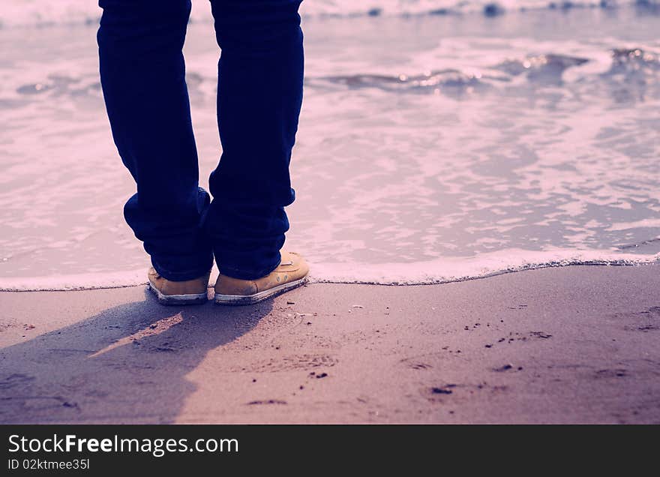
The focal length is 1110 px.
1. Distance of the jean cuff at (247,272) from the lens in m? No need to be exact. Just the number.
2.5
